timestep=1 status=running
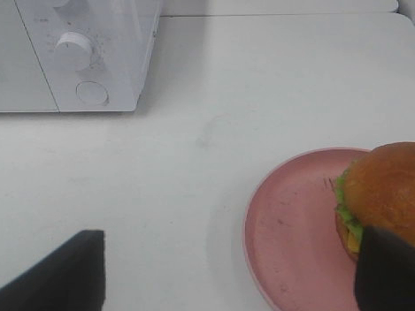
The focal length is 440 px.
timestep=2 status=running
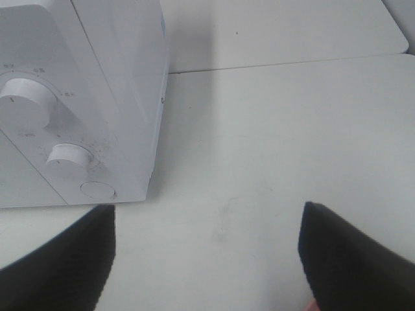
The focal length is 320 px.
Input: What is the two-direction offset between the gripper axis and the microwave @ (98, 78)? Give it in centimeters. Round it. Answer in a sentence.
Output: Aligning the claw with the microwave @ (98, 78) in the gripper's frame takes 8 cm left and 3 cm up.
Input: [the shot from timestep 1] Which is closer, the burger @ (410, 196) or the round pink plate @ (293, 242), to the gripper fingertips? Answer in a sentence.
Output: Among the burger @ (410, 196) and the round pink plate @ (293, 242), the end effector's fingertips are closer to the burger.
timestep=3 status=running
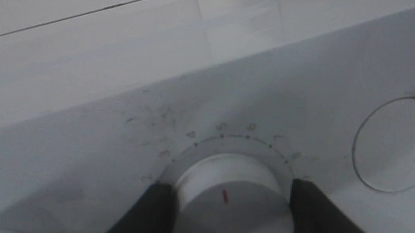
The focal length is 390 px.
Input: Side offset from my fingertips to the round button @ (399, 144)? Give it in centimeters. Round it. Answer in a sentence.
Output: In the left-right direction, the round button @ (399, 144) is displaced from the claw by 6 cm right.
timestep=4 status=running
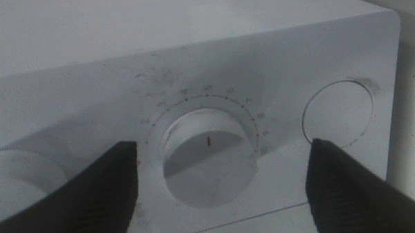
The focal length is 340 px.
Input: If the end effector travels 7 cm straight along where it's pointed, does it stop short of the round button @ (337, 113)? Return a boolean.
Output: false
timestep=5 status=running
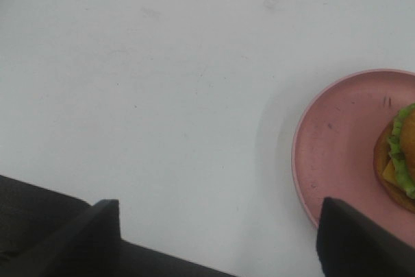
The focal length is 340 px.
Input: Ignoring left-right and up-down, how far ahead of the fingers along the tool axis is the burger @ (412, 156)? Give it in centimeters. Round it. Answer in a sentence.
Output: The fingertips would draw level with the burger @ (412, 156) after a forward move of 15 cm.
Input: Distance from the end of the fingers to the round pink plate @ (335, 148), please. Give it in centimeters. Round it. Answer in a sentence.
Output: Measured at the fingertips, my distance to the round pink plate @ (335, 148) is 25 cm.
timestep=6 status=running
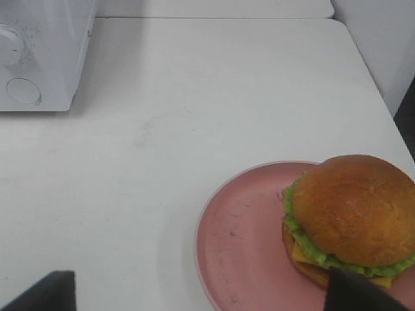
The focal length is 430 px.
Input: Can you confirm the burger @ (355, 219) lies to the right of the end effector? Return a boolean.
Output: true
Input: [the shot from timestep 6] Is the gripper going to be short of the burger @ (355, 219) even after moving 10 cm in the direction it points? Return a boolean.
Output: true
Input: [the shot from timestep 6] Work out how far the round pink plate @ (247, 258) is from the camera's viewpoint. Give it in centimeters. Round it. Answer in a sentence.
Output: As far as I can tell, the round pink plate @ (247, 258) is 39 cm from the camera.
